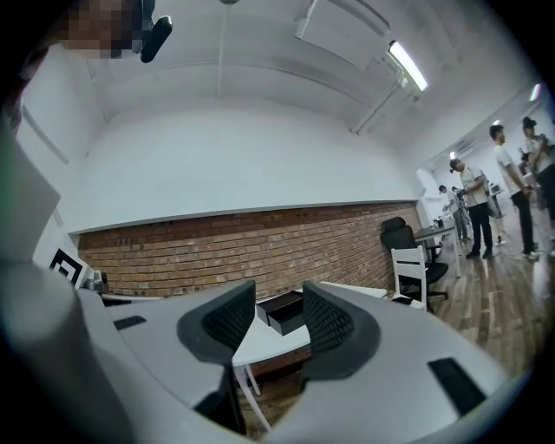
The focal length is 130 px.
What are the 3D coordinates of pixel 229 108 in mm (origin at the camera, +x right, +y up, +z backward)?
(-574, 1296, -1200)

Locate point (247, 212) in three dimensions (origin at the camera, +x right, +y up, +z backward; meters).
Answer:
(-0.254, 0.056, -1.052)

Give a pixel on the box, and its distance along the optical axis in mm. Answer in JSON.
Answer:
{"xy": [284, 310], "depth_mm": 566}

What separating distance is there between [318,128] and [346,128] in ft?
2.448

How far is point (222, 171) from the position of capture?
94.5 centimetres

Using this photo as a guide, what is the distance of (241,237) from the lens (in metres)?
0.977

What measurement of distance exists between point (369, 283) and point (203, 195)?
177.4cm

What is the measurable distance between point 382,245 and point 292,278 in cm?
128.8

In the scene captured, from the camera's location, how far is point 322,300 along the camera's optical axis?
6.2 centimetres

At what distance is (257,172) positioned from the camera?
1.031 meters

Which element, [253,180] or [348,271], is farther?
[348,271]

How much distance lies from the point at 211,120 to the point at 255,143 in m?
0.577

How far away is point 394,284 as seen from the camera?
4.135 feet

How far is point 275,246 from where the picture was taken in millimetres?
1027

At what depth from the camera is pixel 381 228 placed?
4.863ft

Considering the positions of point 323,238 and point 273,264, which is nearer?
point 273,264

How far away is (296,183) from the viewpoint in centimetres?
110.9

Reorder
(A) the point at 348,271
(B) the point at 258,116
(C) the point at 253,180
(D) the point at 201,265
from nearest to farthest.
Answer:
1. (D) the point at 201,265
2. (C) the point at 253,180
3. (A) the point at 348,271
4. (B) the point at 258,116
